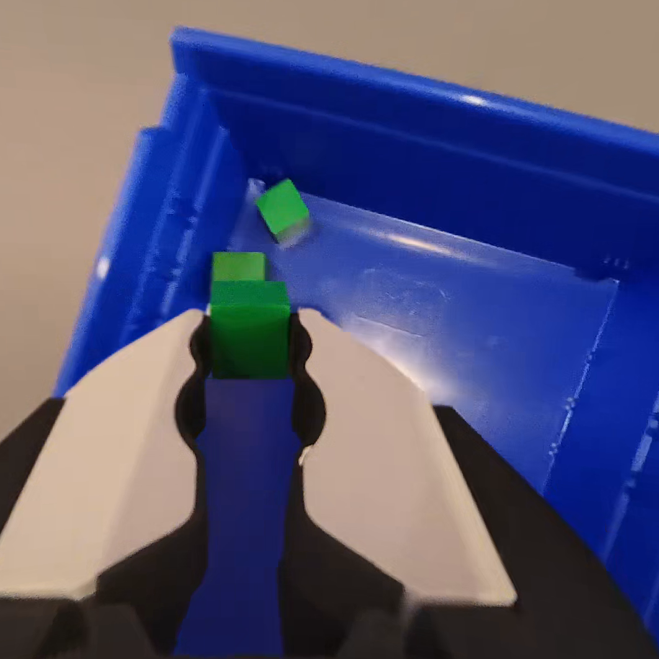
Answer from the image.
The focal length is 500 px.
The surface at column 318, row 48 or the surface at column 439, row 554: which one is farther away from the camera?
the surface at column 318, row 48

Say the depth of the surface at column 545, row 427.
25.5 cm

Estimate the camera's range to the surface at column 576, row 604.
6.6 cm

